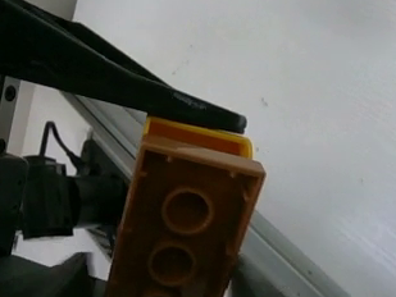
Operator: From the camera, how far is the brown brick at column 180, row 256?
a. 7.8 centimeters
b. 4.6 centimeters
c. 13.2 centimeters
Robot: c
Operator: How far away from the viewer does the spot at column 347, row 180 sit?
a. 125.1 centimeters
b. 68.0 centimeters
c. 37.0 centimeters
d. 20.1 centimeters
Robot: c
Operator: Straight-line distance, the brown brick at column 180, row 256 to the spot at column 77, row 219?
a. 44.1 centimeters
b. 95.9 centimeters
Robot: a
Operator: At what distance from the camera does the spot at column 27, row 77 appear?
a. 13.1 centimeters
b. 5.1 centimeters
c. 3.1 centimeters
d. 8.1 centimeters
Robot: a
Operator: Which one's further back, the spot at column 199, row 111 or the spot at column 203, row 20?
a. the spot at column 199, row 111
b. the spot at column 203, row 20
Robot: b
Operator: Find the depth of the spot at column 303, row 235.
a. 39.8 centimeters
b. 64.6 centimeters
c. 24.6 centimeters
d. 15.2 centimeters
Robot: a
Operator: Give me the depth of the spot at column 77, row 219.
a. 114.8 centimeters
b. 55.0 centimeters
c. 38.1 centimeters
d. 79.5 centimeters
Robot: b
